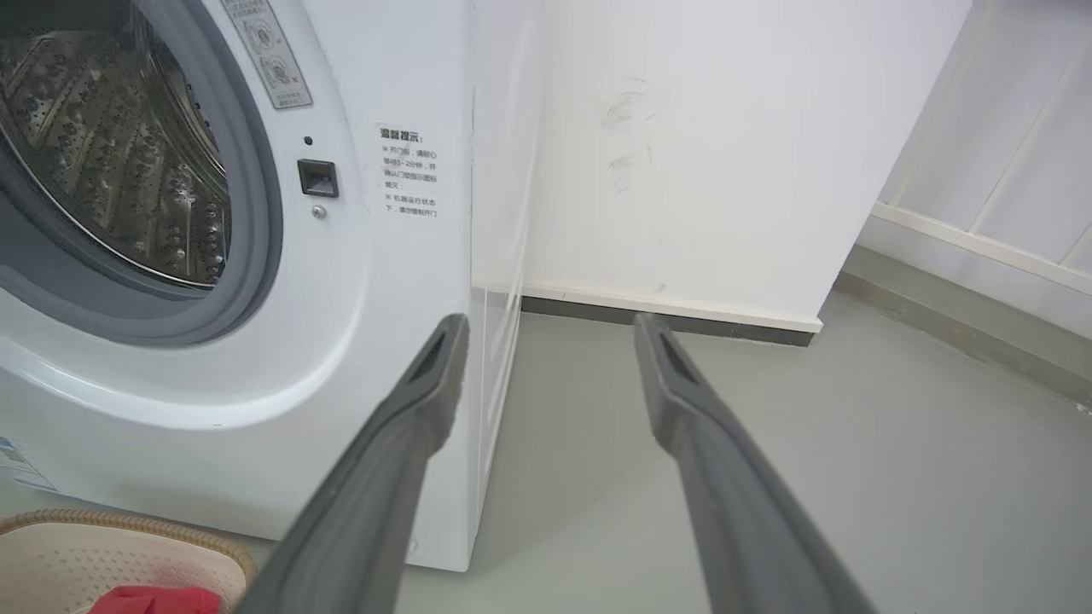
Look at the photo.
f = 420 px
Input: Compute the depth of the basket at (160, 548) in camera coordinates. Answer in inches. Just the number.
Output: 15.1
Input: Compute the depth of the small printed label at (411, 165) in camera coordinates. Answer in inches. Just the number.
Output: 9.2
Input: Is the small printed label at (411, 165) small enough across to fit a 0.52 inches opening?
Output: no
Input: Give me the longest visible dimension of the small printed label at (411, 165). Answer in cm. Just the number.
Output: 4.7
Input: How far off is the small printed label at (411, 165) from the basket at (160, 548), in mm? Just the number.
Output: 460
